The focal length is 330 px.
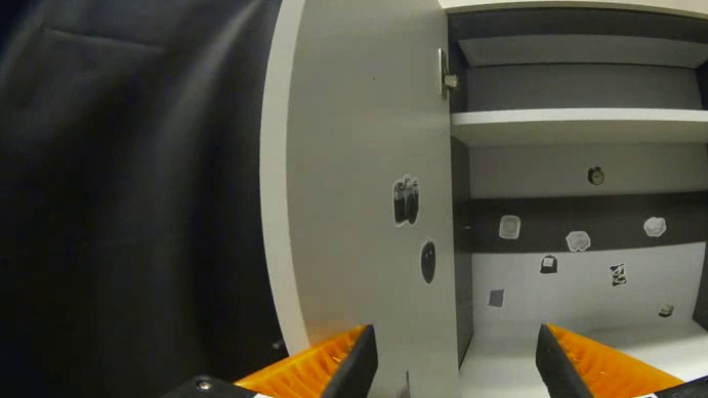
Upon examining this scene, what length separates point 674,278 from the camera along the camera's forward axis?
15.22 inches

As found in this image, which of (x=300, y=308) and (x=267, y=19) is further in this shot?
(x=267, y=19)

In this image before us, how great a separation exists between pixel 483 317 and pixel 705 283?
19.00 inches

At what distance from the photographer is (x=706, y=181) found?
0.339 metres

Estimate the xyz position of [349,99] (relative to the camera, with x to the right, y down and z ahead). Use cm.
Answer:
(-0.4, -5.8, 16.5)

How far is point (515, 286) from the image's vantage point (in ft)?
1.862

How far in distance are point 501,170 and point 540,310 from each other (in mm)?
336

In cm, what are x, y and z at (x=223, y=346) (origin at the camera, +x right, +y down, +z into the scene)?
(-34.6, 39.2, 68.4)

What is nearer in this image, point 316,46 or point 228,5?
point 316,46

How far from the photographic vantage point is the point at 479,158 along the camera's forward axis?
587mm

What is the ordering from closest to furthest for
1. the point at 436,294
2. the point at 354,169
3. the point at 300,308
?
the point at 300,308, the point at 354,169, the point at 436,294

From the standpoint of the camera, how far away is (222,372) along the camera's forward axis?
666 mm

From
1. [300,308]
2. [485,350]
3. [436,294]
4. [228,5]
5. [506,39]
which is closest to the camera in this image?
[300,308]

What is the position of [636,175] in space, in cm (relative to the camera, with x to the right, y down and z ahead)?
(50.0, -4.5, 42.5)

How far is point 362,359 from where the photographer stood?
12.8cm

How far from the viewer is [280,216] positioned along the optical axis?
0.412ft

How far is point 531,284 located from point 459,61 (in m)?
0.496

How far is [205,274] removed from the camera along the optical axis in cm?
68.1

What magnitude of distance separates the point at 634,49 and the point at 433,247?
0.508 m

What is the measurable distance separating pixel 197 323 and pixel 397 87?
71.8 centimetres

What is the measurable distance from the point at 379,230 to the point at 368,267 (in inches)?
1.08

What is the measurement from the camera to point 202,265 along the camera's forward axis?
2.228 feet

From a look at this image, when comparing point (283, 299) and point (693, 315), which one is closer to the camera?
point (283, 299)
